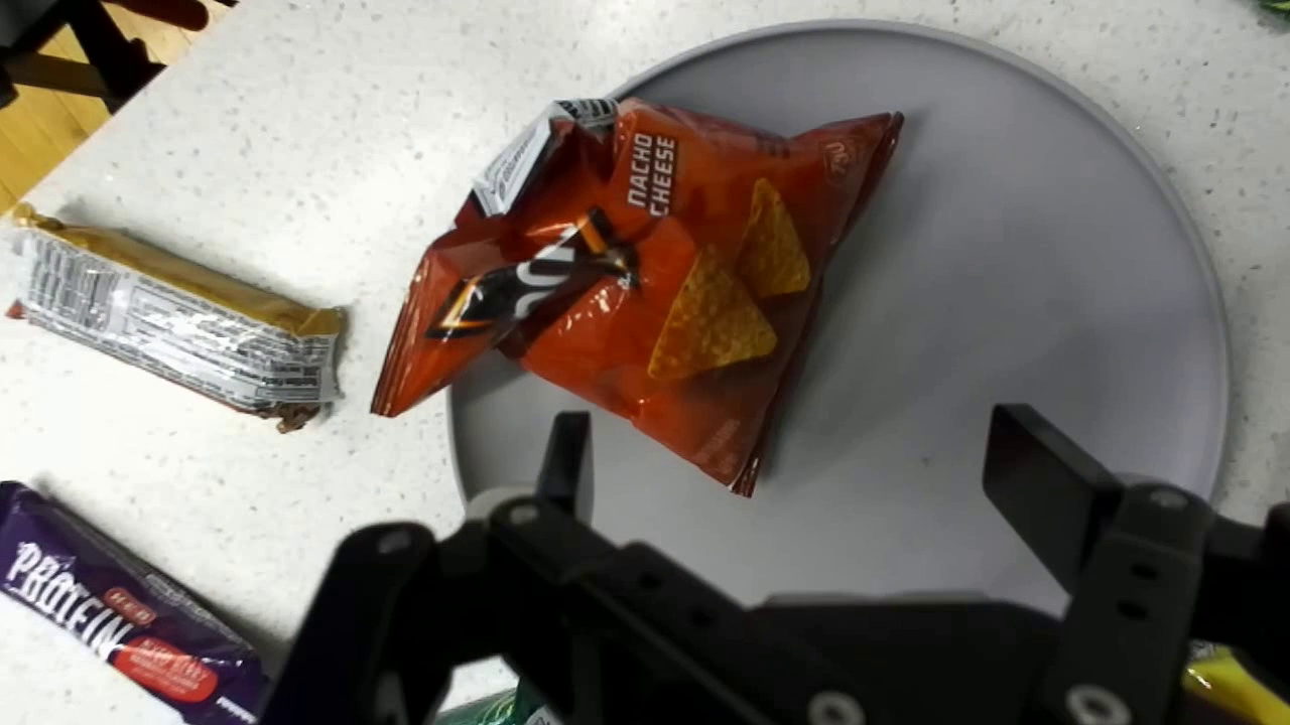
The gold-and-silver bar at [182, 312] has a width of 4.3 centimetres.
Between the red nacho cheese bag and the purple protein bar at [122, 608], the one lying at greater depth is the purple protein bar.
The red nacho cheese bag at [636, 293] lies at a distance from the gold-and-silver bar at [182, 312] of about 16.9 centimetres.
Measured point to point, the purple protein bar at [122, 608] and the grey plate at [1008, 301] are 35.5 centimetres apart.
